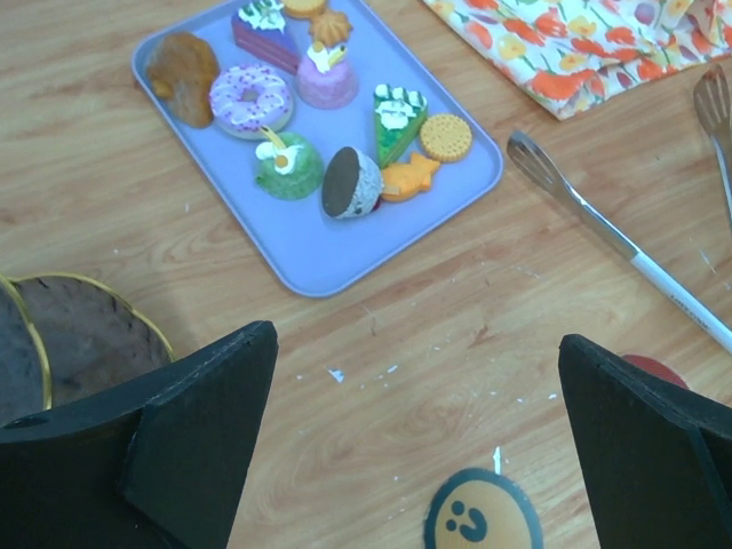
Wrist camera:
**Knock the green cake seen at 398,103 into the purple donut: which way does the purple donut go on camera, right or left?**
Left

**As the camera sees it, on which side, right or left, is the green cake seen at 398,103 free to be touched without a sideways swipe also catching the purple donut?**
Right

